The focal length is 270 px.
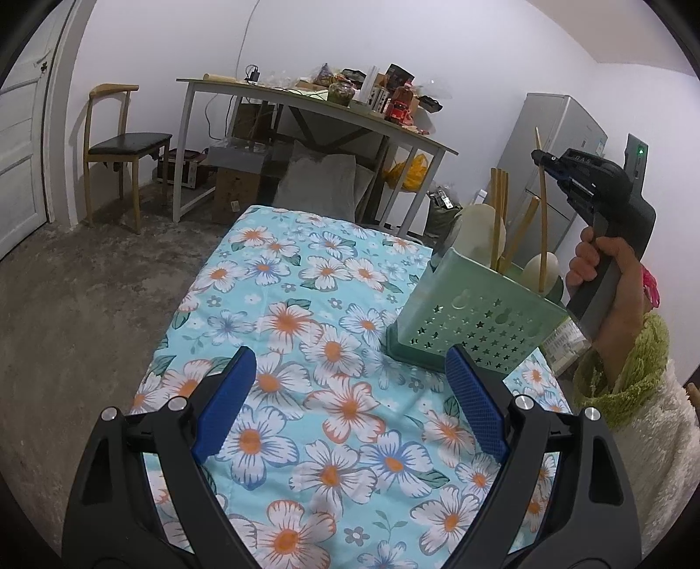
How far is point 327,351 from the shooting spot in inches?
9.73

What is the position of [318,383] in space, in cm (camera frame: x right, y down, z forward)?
(-3.0, 9.4, 22.8)

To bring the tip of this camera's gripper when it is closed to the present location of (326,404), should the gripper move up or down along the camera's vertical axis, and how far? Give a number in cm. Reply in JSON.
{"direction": "down", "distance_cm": 7.4}

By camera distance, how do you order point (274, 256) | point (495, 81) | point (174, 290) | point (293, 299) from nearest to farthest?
point (293, 299), point (274, 256), point (174, 290), point (495, 81)

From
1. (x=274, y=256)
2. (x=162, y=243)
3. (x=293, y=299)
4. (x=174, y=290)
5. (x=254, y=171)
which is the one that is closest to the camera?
(x=293, y=299)

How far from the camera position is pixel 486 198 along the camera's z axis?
6.678ft

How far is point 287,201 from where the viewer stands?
1.390 m

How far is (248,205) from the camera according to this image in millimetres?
1252

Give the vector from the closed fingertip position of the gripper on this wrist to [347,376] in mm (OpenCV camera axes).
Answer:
(-4, 60, 117)

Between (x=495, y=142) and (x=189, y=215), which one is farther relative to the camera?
(x=495, y=142)

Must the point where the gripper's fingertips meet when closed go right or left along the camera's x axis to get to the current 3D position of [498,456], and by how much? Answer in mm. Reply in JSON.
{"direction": "right", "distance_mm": 44}

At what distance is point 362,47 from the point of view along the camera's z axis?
1571 millimetres

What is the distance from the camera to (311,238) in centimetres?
42.3

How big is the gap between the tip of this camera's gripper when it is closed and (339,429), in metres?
0.116

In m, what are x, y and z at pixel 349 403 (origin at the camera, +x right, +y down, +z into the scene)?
(-0.002, 0.111, 0.221)

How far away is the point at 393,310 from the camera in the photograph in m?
0.354

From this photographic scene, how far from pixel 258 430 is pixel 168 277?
3.146 ft

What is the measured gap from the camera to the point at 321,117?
66.15 inches

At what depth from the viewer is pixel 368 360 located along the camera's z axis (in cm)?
26.0

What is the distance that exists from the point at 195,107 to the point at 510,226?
2.581 m

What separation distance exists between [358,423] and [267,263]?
0.229m

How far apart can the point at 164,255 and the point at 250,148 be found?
0.657 m

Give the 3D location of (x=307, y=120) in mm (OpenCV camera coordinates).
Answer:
(-320, -1145, 1690)

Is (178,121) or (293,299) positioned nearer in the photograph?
(293,299)

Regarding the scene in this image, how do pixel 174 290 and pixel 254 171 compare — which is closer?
pixel 174 290

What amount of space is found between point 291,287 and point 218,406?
0.783 ft

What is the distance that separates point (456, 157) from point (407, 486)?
2409 millimetres
